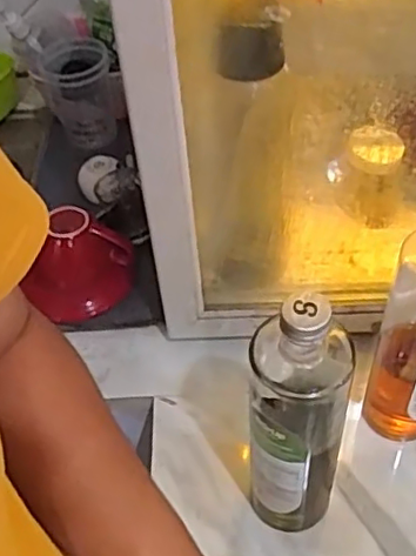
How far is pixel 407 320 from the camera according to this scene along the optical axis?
62.6 centimetres

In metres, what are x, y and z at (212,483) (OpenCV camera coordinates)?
(0.004, 0.195, 0.648)

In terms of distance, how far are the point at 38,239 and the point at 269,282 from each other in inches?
13.99

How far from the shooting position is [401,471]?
0.641 metres

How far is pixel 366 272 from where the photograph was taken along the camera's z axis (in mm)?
668

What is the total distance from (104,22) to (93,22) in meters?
0.019

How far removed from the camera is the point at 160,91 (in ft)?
1.695

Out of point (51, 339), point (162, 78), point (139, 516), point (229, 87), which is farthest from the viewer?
point (229, 87)

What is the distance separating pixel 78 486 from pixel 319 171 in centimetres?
52.3

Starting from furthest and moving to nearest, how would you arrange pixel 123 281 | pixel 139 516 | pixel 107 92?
pixel 107 92, pixel 123 281, pixel 139 516

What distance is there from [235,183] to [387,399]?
242 millimetres

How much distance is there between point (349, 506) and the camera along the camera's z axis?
0.622 metres

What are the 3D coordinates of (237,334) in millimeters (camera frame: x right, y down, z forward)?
(31, 59, 723)

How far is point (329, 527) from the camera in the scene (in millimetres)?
614

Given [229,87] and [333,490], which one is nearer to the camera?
[229,87]

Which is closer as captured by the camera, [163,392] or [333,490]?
[333,490]

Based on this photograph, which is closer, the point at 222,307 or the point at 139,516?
the point at 139,516

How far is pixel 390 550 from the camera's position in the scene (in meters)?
0.593

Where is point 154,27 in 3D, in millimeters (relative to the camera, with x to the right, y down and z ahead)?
(-36, -169, 479)

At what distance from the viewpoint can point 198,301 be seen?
2.270ft

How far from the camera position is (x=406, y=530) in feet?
1.972

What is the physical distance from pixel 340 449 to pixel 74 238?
1.200ft

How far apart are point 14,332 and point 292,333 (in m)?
0.166
